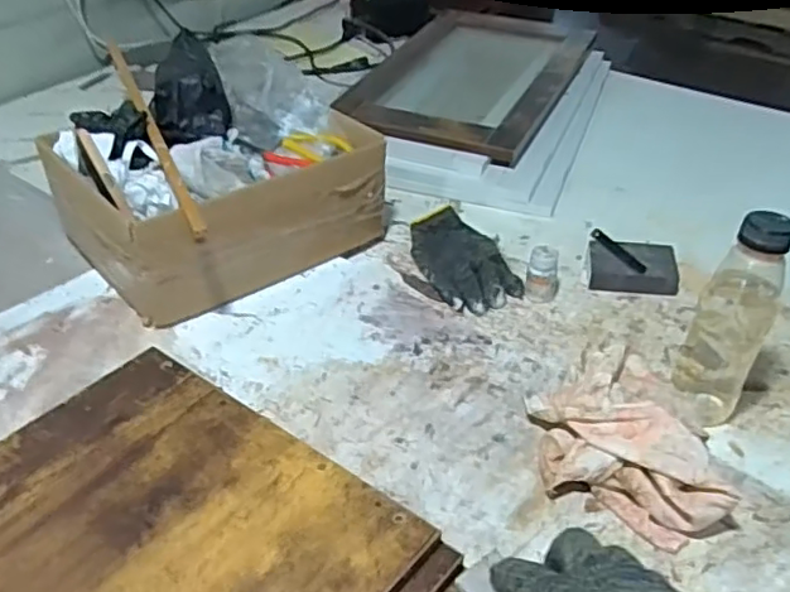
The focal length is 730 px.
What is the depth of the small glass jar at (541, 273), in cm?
80.3
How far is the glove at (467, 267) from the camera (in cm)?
87.0
